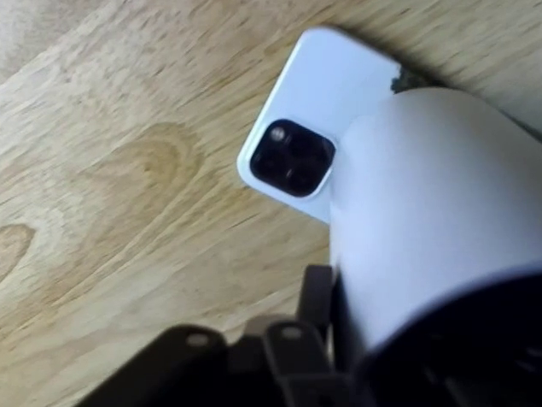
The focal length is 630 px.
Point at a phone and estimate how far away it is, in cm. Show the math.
Position in the image: (338, 75)
Edge pixels: (277, 199), (358, 41)
Apparent size = √((358 - 277)² + (199 - 41)²) = 178 px
Real size ≈ 7.3 cm
Depth = focal length · real size / apparent size = 630 · 7.3 / 178 = 25.8 cm
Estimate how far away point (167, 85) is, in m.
0.264
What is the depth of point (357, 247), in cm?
16.0
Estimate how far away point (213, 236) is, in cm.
29.7
